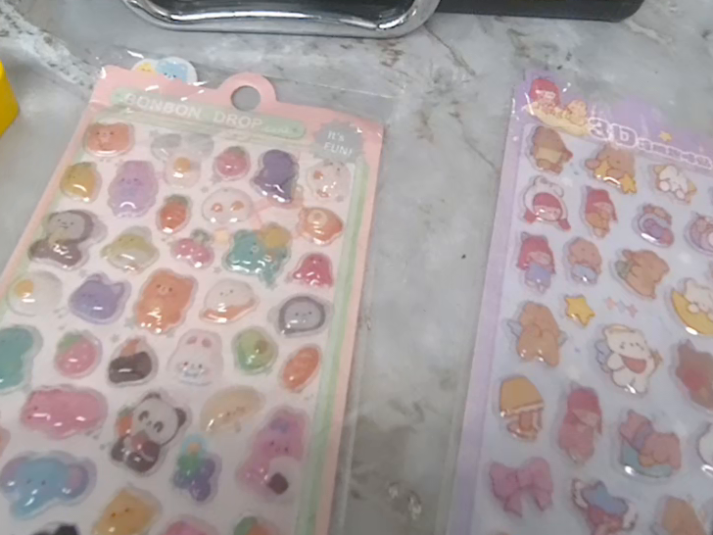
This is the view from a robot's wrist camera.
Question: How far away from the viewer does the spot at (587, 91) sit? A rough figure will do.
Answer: 0.24 m.

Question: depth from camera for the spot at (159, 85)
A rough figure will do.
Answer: 0.21 m.

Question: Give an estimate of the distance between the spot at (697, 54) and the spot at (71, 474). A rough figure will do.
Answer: 0.26 m.

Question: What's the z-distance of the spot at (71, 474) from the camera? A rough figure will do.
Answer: 0.16 m.

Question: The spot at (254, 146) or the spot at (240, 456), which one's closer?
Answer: The spot at (240, 456).

